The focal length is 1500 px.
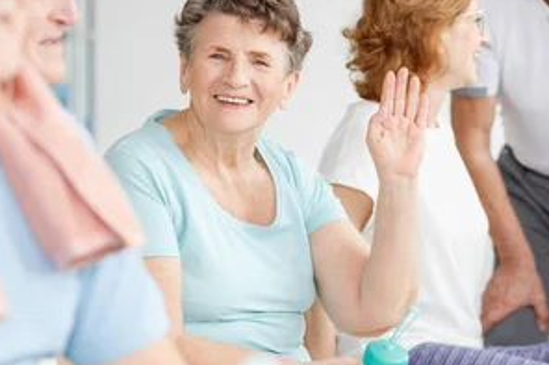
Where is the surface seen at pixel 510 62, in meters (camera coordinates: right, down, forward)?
(0.54, -0.28, 3.43)

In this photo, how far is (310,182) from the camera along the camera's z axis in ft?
7.58

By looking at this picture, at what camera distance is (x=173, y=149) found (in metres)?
2.21

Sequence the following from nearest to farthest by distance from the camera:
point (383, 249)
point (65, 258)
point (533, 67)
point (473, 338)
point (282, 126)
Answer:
point (65, 258) → point (383, 249) → point (473, 338) → point (533, 67) → point (282, 126)

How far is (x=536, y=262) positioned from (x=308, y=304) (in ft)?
4.44

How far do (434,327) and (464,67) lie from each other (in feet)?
1.61

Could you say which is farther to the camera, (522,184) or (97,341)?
(522,184)

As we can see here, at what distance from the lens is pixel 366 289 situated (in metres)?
2.18

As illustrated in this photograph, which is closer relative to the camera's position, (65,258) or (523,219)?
(65,258)

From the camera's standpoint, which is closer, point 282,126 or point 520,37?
point 520,37

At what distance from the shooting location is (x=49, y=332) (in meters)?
1.27

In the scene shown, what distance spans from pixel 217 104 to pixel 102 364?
0.94 metres

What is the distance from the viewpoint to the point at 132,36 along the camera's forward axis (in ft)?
18.7

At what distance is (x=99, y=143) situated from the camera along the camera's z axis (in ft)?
18.7

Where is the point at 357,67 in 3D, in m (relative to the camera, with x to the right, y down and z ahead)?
(0.16, -0.22, 2.84)

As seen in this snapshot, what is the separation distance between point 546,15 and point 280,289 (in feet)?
4.79

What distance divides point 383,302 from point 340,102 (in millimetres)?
3512

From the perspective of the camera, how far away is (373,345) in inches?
81.3

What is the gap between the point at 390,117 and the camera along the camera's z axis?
2182mm

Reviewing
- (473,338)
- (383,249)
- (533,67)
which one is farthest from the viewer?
(533,67)

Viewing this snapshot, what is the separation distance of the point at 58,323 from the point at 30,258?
0.06 metres

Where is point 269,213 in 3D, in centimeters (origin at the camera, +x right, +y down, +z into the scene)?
(-1, 5, 225)

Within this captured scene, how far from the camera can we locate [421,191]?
2653mm
